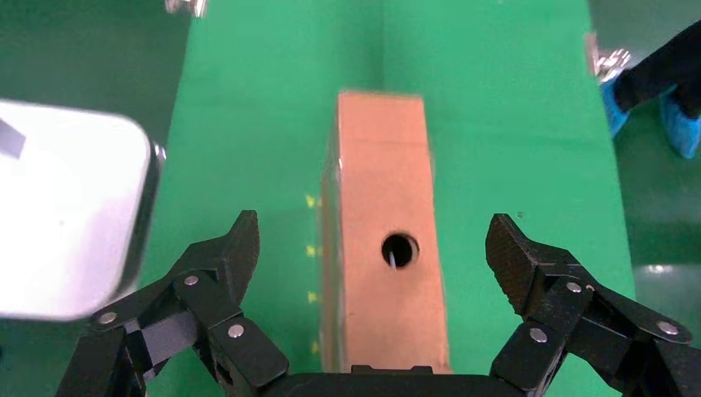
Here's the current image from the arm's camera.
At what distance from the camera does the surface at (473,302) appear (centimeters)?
About 42.6 centimeters from the camera.
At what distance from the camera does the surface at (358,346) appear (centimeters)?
About 16.5 centimeters from the camera.
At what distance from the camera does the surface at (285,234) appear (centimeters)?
About 41.0 centimeters from the camera.
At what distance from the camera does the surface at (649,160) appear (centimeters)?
About 130.0 centimeters from the camera.
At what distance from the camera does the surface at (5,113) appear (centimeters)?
About 78.2 centimeters from the camera.
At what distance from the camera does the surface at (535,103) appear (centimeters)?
About 49.9 centimeters from the camera.
